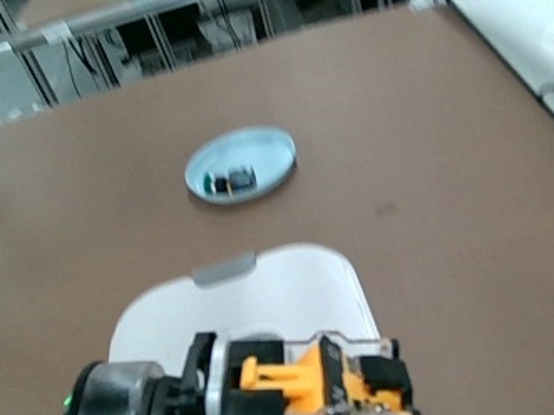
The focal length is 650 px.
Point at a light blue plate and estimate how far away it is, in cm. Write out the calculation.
Position in the image: (260, 149)
Edges: (186, 184), (295, 147)
Apparent size = sqrt((295 - 186)^2 + (184 - 147)^2) = 115 px
True size ≈ 18.6 cm
Distance from the camera = focal length * true size / apparent size = 650 * 18.6 / 115 = 105.1 cm
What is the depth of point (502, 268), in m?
0.77
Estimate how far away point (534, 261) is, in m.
0.77
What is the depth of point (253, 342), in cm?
13.9
